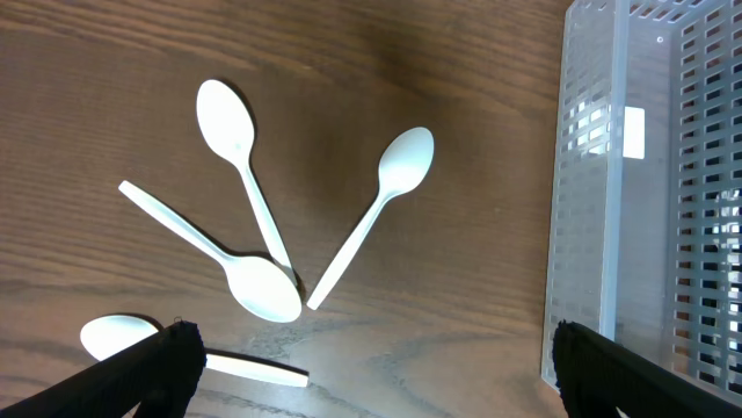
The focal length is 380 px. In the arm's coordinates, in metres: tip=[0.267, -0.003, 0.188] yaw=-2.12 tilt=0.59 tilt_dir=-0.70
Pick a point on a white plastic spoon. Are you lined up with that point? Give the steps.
White plastic spoon: at (406, 161)
Spot straight below the gripper: (346, 284)
Error right in the picture ~ 0.046 m
Error up in the picture ~ 0.097 m
Picture right, in the arm's axes = (cos(yaw), sin(yaw)) = (cos(-2.12), sin(-2.12)) = (-0.522, -0.853)
Picture up, in the arm's axes = (-sin(yaw), cos(yaw)) = (0.853, -0.522)
Move = error right * picture right + error up * picture up = 0.046 * (-0.522, -0.853) + 0.097 * (0.853, -0.522) = (0.059, -0.090) m
Target = tip + move = (0.267, -0.003) + (0.059, -0.090) = (0.326, -0.093) m
Length of the move = sqrt(0.059**2 + (-0.090)**2) = 0.108 m
Lined up (within 0.02 m)? 0.108 >= 0.02, so no
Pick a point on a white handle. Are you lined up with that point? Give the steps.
White handle: at (341, 260)
Spot straight below the gripper: (346, 284)
Error right in the picture ~ -0.004 m
Error up in the picture ~ 0.018 m
Picture right, in the arm's axes = (cos(yaw), sin(yaw)) = (cos(-2.12), sin(-2.12)) = (-0.522, -0.853)
Picture up, in the arm's axes = (-sin(yaw), cos(yaw)) = (0.853, -0.522)
Move = error right * picture right + error up * picture up = -0.004 * (-0.522, -0.853) + 0.018 * (0.853, -0.522) = (0.017, -0.006) m
Target = tip + move = (0.267, -0.003) + (0.017, -0.006) = (0.284, -0.009) m
Length of the move = sqrt(0.017**2 + (-0.006)**2) = 0.018 m
Lined up (within 0.02 m)? 0.018 < 0.02, so yes
